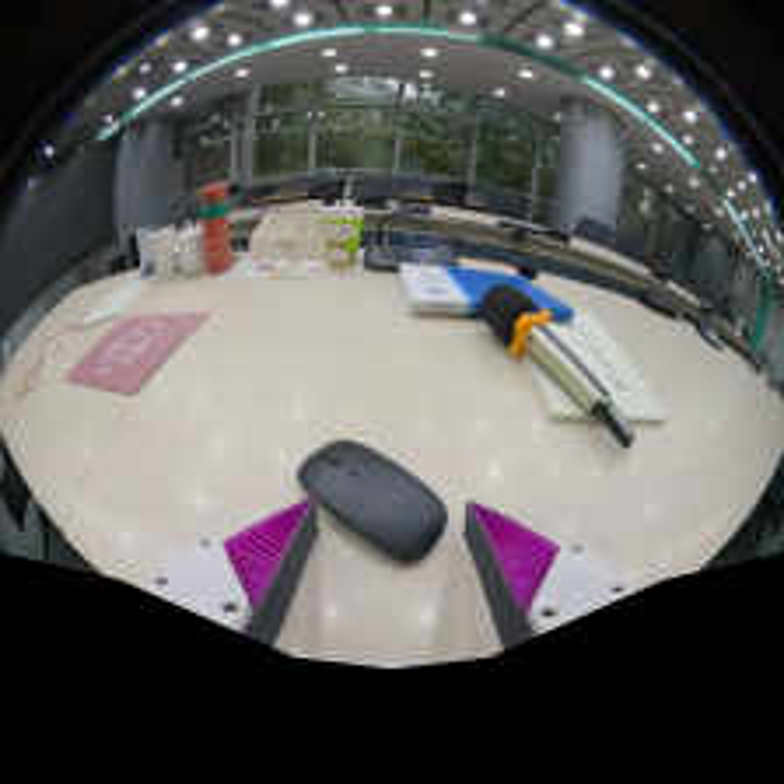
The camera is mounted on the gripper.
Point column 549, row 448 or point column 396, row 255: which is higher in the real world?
Of point column 549, row 448 and point column 396, row 255, point column 396, row 255 is higher.
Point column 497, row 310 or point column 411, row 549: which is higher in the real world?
Of point column 497, row 310 and point column 411, row 549, point column 497, row 310 is higher.
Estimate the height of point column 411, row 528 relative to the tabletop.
Relative to the tabletop, the height of point column 411, row 528 is 0.8 inches.
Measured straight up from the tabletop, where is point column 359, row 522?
Relative to the tabletop, the height of point column 359, row 522 is 0.8 inches.
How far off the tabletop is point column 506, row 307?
Measured up from the tabletop, point column 506, row 307 is at 2.3 inches.
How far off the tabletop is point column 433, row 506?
Measured up from the tabletop, point column 433, row 506 is at 0.8 inches.
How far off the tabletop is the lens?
The camera is 7.8 inches above the tabletop.
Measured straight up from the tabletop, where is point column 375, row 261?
Measured up from the tabletop, point column 375, row 261 is at 0.7 inches.
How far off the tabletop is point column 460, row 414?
Relative to the tabletop, the height of point column 460, row 414 is 0.0 inches.
